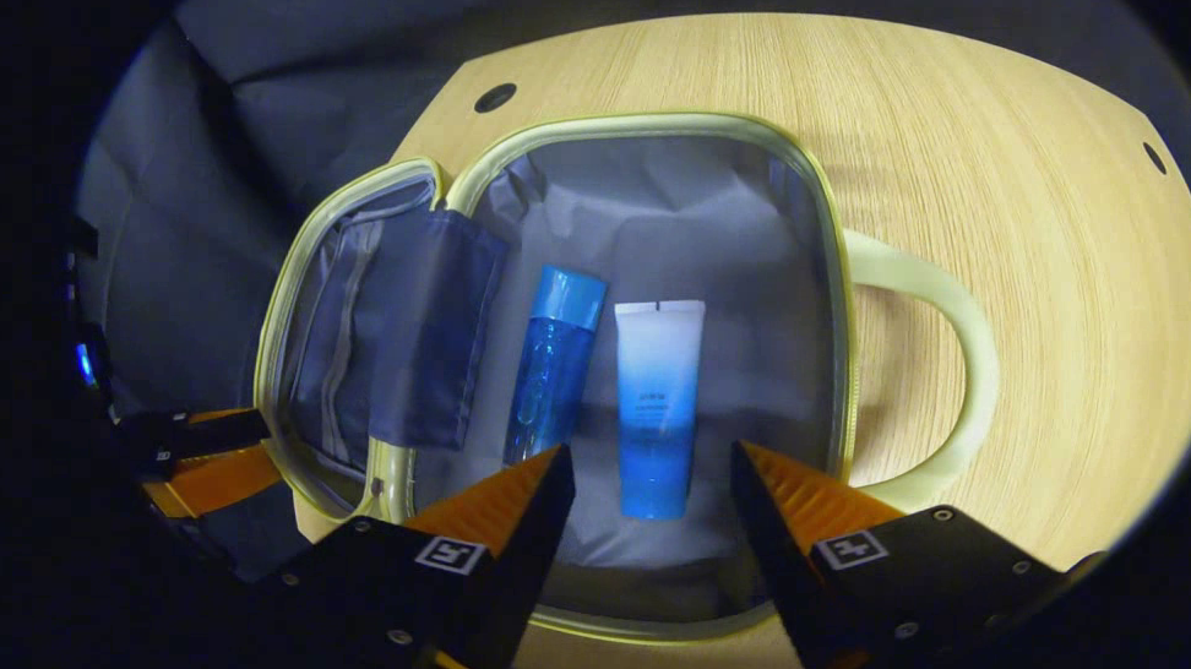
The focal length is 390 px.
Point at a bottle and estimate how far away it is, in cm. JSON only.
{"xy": [552, 364], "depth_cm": 20.6}
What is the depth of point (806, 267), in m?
0.19
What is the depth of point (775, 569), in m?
0.07
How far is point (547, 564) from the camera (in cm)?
9.2
